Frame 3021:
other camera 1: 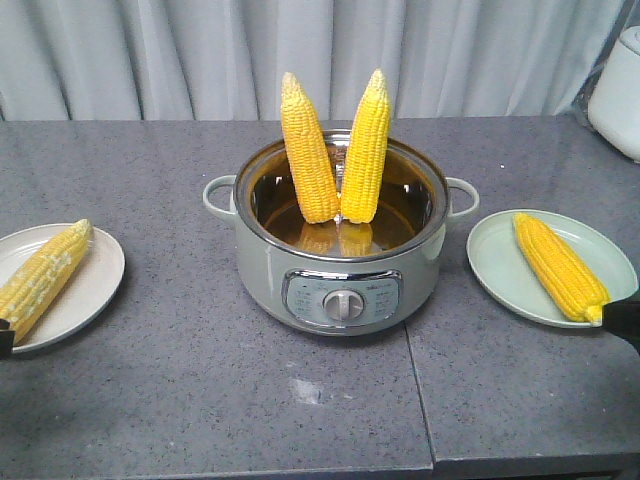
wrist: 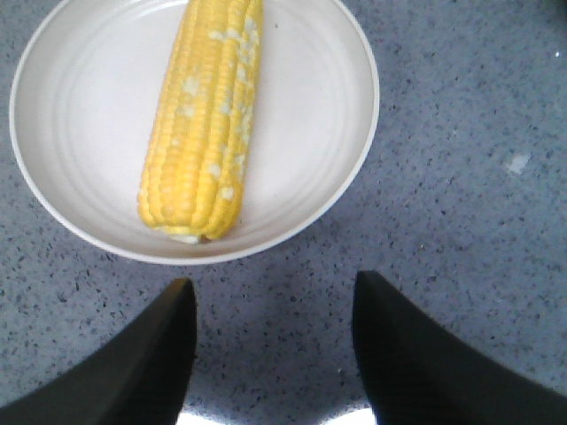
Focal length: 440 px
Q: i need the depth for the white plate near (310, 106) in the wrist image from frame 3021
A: about 0.251 m
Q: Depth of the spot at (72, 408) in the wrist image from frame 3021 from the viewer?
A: about 0.061 m
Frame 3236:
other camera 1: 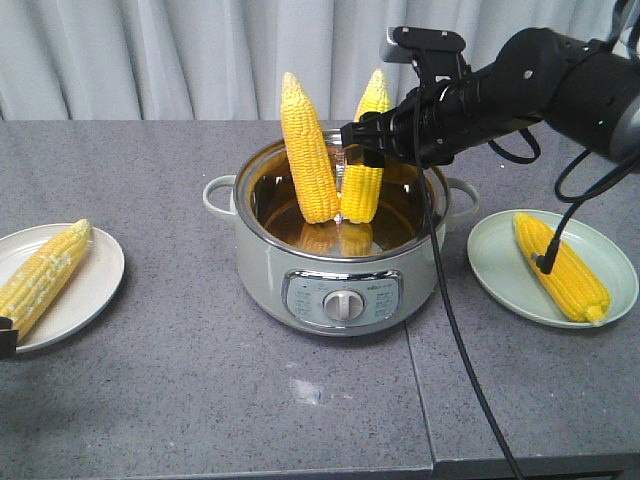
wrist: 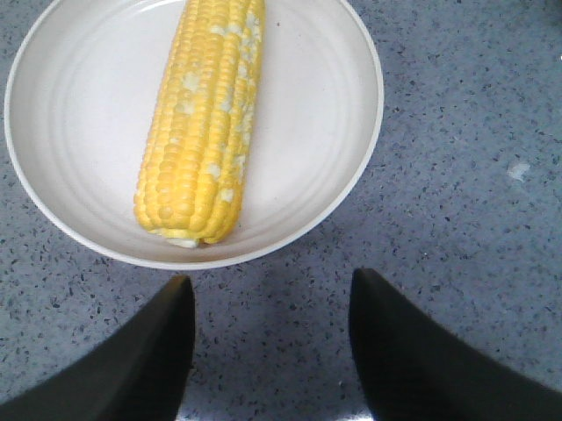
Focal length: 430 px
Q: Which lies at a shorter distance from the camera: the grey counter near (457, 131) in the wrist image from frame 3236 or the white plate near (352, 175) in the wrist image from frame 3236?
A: the white plate
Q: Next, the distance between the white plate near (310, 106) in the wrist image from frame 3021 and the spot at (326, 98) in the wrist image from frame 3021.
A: about 0.010 m
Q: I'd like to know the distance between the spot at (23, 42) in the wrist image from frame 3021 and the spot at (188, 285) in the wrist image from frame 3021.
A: about 0.238 m
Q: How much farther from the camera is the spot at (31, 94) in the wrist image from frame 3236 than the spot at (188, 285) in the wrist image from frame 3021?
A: 0.118 m
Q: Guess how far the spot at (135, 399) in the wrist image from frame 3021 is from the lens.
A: about 0.067 m
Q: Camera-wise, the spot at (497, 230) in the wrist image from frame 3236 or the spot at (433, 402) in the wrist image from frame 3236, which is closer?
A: the spot at (433, 402) in the wrist image from frame 3236
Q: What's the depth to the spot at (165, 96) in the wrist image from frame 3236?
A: about 0.196 m
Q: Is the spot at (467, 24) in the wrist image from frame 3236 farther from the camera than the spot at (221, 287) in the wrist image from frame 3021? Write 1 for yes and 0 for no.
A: 1
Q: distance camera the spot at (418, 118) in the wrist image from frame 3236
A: about 0.248 m
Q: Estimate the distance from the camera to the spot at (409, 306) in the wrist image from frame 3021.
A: about 0.097 m
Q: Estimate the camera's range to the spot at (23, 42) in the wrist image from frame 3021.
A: about 0.272 m
